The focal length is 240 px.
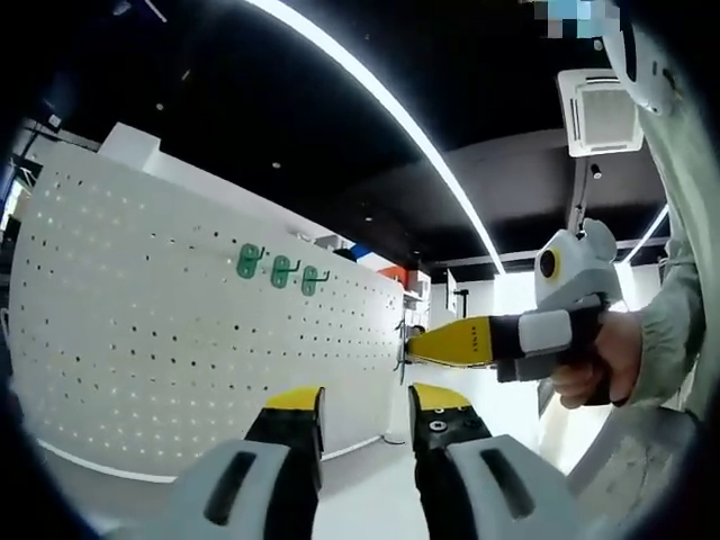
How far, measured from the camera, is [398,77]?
1.452 meters

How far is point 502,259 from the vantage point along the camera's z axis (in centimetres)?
470.5

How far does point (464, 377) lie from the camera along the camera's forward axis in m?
1.341

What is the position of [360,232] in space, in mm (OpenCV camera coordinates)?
(-68, -724, 3995)

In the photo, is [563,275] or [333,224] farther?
[333,224]

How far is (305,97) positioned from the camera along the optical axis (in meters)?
1.699

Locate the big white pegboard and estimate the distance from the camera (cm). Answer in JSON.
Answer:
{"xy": [191, 338], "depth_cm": 20.9}

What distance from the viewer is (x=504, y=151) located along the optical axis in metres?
2.046

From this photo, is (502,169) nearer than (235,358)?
No

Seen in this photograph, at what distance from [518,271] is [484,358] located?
20.911ft

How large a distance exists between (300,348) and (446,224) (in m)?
3.876

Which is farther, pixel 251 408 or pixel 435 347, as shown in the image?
pixel 251 408

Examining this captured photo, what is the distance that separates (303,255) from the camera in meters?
0.343

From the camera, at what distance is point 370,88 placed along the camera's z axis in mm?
1289

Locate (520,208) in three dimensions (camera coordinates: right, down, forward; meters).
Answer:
(2.390, -1.019, 2.989)

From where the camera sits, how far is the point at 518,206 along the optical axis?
116.43 inches

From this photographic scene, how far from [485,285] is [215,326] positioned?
20.430ft

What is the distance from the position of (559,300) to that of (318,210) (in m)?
3.468
